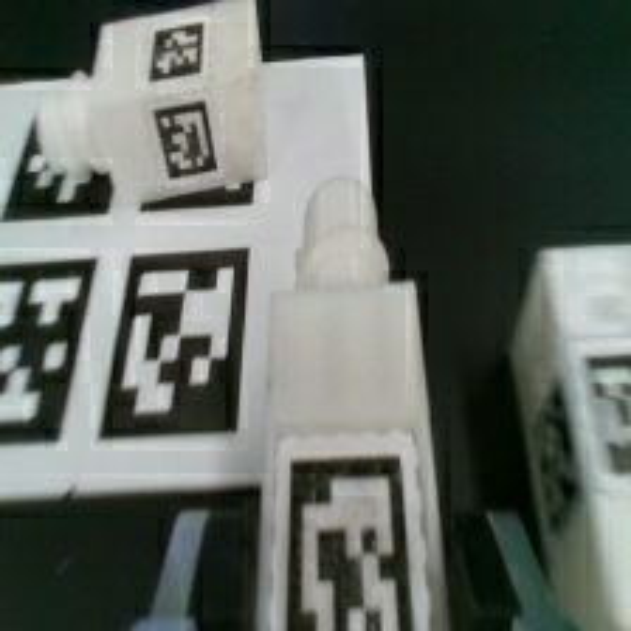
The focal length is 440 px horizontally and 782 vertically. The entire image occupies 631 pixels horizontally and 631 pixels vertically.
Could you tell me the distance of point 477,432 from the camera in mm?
146

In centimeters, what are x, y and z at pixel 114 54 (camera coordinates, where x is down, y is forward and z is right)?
(-5.7, 17.7, -8.2)

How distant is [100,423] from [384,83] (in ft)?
0.483

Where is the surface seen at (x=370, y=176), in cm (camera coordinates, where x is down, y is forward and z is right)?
(-3.2, 19.0, 2.2)

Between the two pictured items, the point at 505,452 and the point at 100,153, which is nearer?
the point at 505,452

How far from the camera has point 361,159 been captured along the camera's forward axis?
19.4 cm

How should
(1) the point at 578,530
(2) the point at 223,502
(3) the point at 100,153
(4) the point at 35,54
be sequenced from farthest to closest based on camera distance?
(4) the point at 35,54 > (3) the point at 100,153 > (2) the point at 223,502 > (1) the point at 578,530

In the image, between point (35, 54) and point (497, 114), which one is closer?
point (497, 114)

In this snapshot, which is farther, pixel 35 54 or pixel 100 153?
pixel 35 54

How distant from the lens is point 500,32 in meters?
0.223

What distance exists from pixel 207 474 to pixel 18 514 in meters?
0.061

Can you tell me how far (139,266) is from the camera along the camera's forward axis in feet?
0.582

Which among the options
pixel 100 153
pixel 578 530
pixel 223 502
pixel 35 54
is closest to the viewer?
pixel 578 530

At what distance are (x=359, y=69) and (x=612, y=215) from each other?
0.114m

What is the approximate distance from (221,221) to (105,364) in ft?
0.176

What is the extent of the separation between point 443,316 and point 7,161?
0.197 metres

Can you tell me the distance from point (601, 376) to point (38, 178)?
0.719ft

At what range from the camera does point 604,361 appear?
0.118 metres

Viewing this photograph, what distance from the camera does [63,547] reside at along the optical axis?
0.139 metres

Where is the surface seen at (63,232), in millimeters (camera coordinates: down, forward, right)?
(-18, 186, -107)

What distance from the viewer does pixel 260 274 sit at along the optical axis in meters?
0.173

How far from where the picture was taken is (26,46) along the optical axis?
238 millimetres

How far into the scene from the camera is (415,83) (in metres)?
0.211
